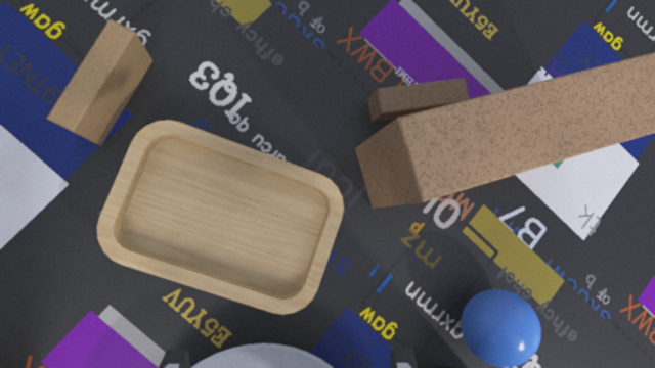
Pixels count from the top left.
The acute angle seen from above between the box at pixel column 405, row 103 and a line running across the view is 10°.
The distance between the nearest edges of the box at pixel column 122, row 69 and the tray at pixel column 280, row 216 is 1.8 cm.
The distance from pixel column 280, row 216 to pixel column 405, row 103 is 9.1 cm.
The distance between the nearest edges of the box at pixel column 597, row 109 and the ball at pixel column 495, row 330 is 6.0 cm.
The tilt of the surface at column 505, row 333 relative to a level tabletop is 25°.
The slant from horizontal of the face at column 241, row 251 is 0°.
